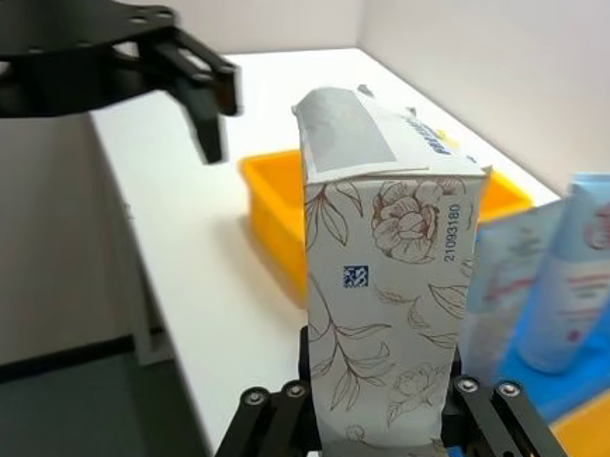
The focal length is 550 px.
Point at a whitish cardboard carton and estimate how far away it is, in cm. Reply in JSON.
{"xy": [391, 196], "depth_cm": 11.1}
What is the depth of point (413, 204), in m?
0.112
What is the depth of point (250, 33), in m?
0.922
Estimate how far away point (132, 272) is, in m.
1.150
